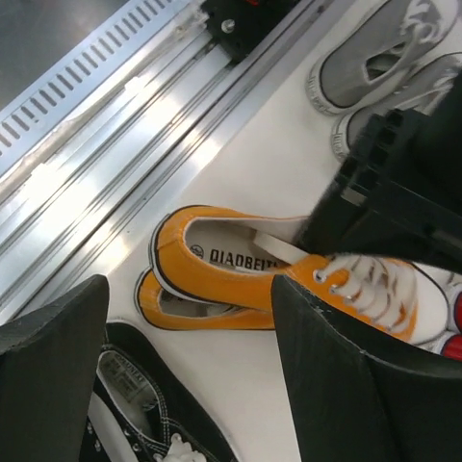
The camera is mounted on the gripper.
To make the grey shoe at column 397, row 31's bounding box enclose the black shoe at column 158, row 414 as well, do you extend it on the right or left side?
left

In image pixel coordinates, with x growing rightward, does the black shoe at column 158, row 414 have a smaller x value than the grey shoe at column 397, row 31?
yes

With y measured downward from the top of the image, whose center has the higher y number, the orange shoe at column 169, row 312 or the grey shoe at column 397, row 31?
the orange shoe

